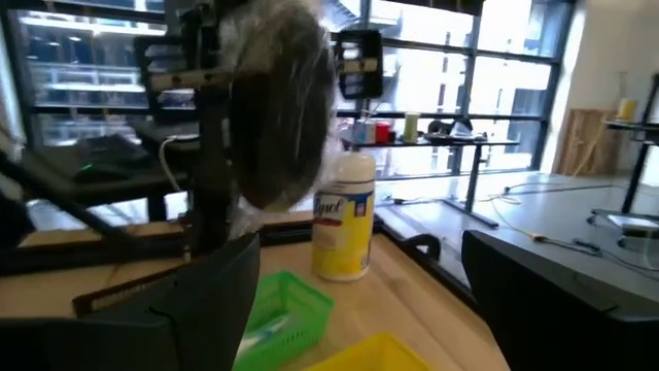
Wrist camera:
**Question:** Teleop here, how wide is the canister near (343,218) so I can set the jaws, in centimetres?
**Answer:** 10.0

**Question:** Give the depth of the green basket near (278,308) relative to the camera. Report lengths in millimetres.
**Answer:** 494

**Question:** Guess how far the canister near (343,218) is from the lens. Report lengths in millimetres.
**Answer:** 542

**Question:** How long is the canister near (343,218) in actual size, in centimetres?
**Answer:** 21.9

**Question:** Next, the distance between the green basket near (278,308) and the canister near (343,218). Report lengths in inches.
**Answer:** 6.6

